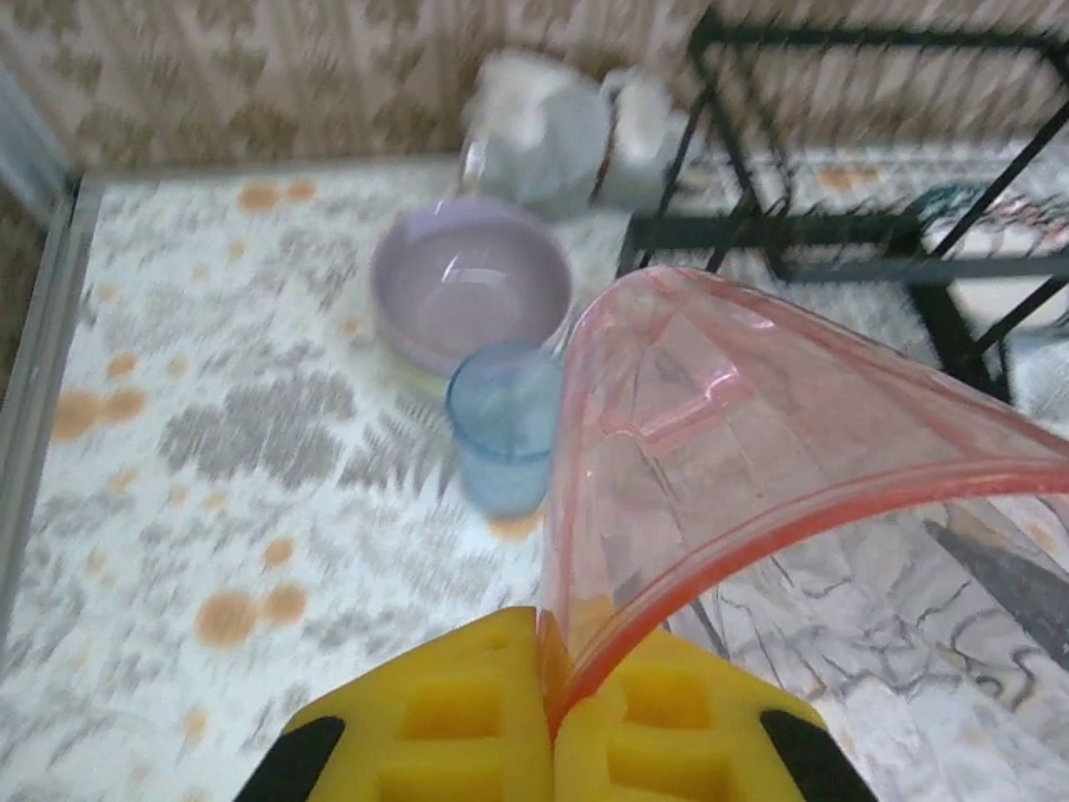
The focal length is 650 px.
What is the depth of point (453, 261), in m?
0.535
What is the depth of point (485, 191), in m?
0.583
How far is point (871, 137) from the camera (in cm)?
78.5
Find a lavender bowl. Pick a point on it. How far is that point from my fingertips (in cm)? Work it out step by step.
Where the fingertips would meet: at (552, 640), depth: about 9.4 cm
Lavender bowl: at (470, 271), depth: about 54.2 cm
Ahead = object depth - fingertip depth = 54.2 - 9.4 = 44.8 cm
Right of the fingertips: about -6.0 cm
Down from the fingertips: about -14.3 cm
Straight-line distance = sqrt(ahead^2 + right^2 + down^2) = sqrt(44.8^2 + (-6.0)^2 + (-14.3)^2) = 47.4 cm
